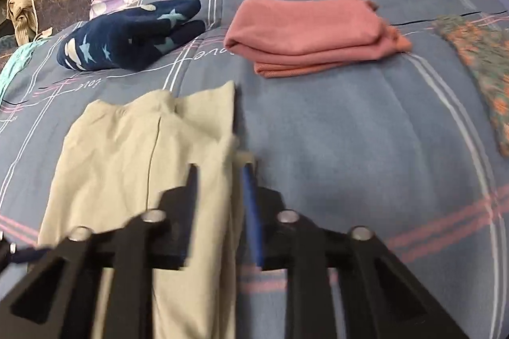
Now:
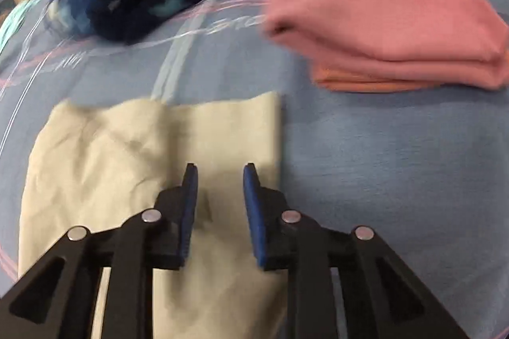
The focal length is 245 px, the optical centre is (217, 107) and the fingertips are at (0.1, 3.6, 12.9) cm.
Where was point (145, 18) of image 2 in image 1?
[151, 52]
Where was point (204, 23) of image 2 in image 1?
[192, 54]
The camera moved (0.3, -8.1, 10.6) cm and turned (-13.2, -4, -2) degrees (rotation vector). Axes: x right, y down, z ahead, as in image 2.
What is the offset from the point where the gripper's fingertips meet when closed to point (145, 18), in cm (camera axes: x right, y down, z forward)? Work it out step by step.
Same point in image 1: (151, 52)
Lens distortion: too large to triangulate
Depth ≈ 25.2 cm
Right of the camera ≈ -8.0 cm
Down from the camera ≈ -10.0 cm
Offset = (right, down, depth) - fingertips = (-8.0, -10.0, 25.2) - (0.1, 3.6, 12.9) = (-8.1, -13.6, 12.3) cm
Between the fingers? no
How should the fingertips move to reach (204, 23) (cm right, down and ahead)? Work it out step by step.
Same point in image 1: (192, 54)
Lens distortion: small
Without the rotation = (192, 54) rotated by (13.2, 4, 2) degrees = (211, -10)
Disparity in y = -10 - 23 = -33 px
Pixels from centre = -10 - 107 = -117 px
Depth = (focal length * move down - pixels from centre * move ahead) / disparity = (245 * (-8.1) - (-117) * 10.6) / (-33) = (-1984.5 - (-1240.2)) / (-33) = -744.3 / (-33) = 22.6 cm
Right of the camera ≈ -1.3 cm
Down from the camera ≈ -8.1 cm
Offset = (right, down, depth) - fingertips = (-1.3, -8.1, 22.6) - (0.1, 3.6, 12.9) = (-1.4, -11.7, 9.7) cm
Between the fingers? no
